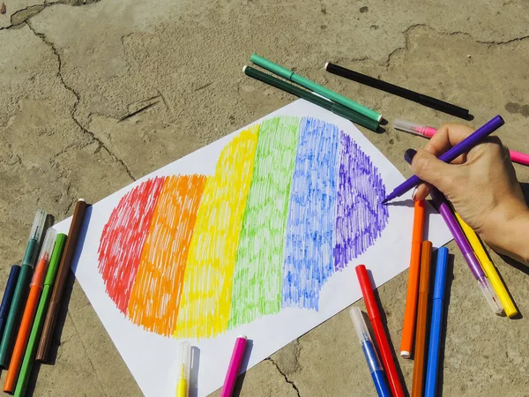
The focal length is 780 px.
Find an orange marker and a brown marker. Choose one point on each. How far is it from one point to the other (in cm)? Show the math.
Orange marker: pixel (413, 283), depth ≈ 70.5 cm
Brown marker: pixel (61, 280), depth ≈ 71.8 cm
Difference across the image ≈ 31.9 cm
Depth difference = 71.8 - 70.5 = 1.3 cm
Total distance = sqrt(difference across the image^2 + depth difference^2) = sqrt(31.9^2 + 1.3^2) = 31.9 cm
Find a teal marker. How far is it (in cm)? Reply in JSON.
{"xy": [315, 87], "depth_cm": 82.3}
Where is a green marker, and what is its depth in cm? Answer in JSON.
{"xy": [311, 98], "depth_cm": 81.7}
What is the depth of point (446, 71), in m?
0.842
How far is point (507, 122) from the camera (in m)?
0.805
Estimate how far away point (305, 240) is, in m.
0.742
